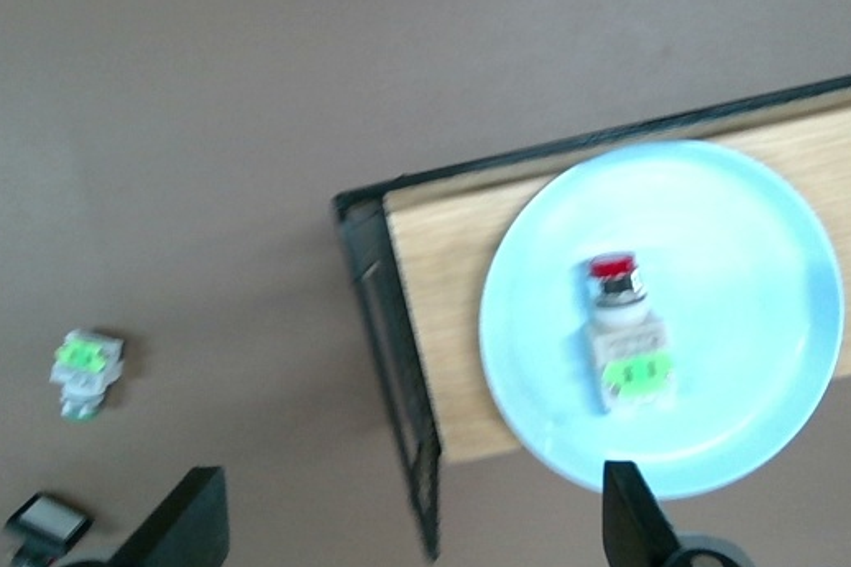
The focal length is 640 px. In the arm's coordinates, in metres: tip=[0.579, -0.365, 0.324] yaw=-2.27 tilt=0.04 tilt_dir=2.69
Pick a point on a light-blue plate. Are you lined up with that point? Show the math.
Light-blue plate: pixel (740, 271)
Where the gripper would land: (435, 313)
Gap right in the picture ≈ 0.161 m
Gap up in the picture ≈ 0.019 m
Picture right, in the arm's axes = (cos(yaw), sin(yaw)) = (cos(-2.27), sin(-2.27)) = (-0.644, -0.765)
Picture up, in the arm's axes = (-sin(yaw), cos(yaw)) = (0.765, -0.644)
Move = gap right × picture right + gap up × picture up = 0.161 × (-0.644, -0.765) + 0.019 × (0.765, -0.644) = (-0.089, -0.135) m
Target = tip + move = (0.579, -0.365) + (-0.089, -0.135) = (0.490, -0.500) m
Length of the move = √((-0.089)² + (-0.135)²) = 0.162 m
Lined up (within 0.02 m)? 0.162 ≥ 0.02, so no
